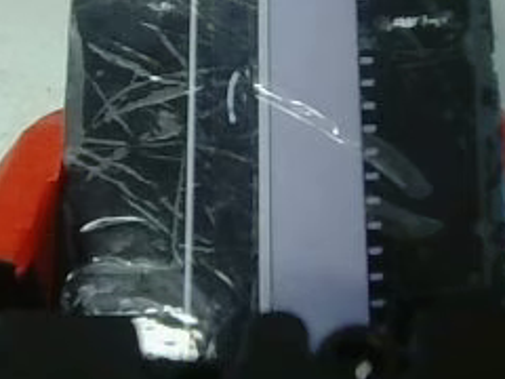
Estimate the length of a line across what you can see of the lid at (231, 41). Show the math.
Actual size ≈ 6.6 cm
Edges: (69, 57), (486, 16)
Size in the image = sqrt((486 - 69)^2 + (57 - 16)^2) = 419 px
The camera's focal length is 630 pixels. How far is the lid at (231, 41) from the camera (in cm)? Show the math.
Depth = focal length * actual size / size in the image = 630 * 6.6 / 419 = 9.9 cm
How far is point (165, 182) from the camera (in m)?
0.096
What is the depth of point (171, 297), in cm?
9.2
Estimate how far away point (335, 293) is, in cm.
8.9
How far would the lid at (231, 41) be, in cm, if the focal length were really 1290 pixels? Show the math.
Depth = focal length * actual size / size in the image = 1290 * 6.6 / 419 = 20.3 cm
